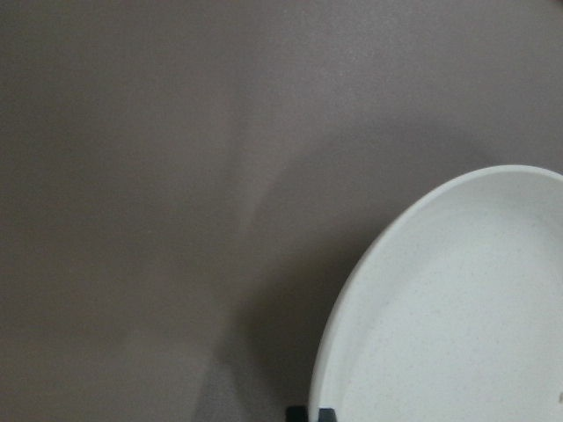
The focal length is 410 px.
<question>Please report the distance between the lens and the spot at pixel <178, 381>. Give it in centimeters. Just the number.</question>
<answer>17.6</answer>
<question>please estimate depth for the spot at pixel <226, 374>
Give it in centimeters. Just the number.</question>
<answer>18.2</answer>
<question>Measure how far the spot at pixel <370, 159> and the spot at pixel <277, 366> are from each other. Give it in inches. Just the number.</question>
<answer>4.4</answer>
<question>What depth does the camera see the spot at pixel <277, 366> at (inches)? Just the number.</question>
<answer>7.5</answer>
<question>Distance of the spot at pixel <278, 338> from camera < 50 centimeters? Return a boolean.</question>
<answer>True</answer>
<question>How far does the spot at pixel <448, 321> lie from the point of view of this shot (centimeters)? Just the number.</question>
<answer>19.6</answer>
